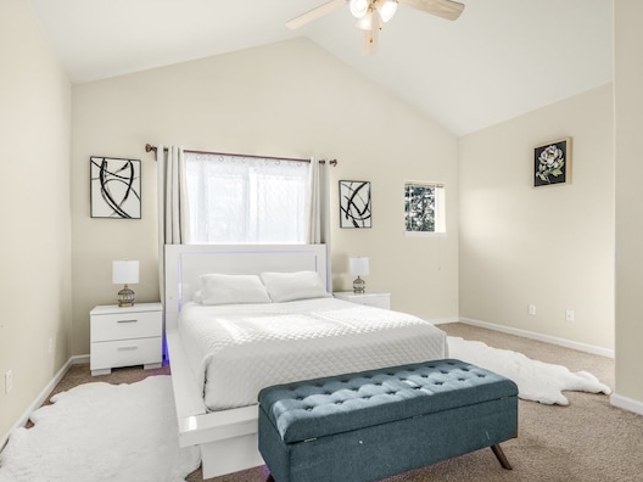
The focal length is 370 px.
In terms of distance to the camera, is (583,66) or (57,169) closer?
(57,169)

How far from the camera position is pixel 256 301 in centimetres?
345

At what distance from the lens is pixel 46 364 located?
9.03 ft

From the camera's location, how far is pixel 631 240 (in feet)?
8.76

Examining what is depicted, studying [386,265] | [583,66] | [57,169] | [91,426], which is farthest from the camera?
[386,265]

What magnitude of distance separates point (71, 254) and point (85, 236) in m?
0.22

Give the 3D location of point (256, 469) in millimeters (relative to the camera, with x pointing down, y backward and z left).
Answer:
(1189, -1881, 341)

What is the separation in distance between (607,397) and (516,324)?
1905mm

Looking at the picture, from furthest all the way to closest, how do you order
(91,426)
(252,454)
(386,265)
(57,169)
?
(386,265) → (57,169) → (91,426) → (252,454)

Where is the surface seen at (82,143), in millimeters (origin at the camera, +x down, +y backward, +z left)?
(-973, -3562, 2379)

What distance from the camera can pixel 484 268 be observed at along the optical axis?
17.0 ft

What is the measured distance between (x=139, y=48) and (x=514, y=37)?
11.6 ft

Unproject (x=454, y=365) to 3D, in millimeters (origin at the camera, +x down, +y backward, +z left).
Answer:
(723, -2160, -767)

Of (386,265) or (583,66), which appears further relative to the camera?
(386,265)

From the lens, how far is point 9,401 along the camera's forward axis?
2.04 meters

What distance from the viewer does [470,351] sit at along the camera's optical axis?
3.91 m

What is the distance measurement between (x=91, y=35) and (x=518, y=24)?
3.72 metres

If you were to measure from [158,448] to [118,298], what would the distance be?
6.13ft

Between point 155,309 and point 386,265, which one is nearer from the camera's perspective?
point 155,309

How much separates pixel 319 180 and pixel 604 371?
3388 mm

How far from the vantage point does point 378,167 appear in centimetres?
503

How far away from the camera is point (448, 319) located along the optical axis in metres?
5.47

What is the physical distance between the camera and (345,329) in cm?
230
